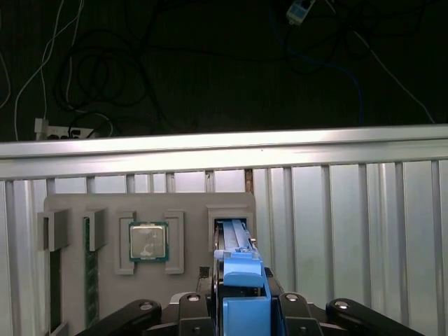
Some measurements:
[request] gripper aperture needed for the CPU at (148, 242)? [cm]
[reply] 3.6
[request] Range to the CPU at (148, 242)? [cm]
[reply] 25.9
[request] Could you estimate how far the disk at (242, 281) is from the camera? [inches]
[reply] 4.9
